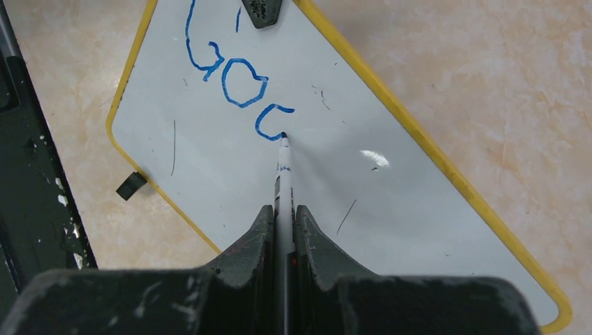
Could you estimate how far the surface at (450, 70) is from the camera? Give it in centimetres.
35 cm.
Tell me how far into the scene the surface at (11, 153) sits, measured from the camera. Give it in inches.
11 in.
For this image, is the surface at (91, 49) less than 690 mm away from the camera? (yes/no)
Yes.
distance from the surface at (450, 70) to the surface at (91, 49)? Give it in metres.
0.39 m.
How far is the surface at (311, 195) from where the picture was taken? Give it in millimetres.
196 mm.
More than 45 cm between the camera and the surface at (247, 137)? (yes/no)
No.
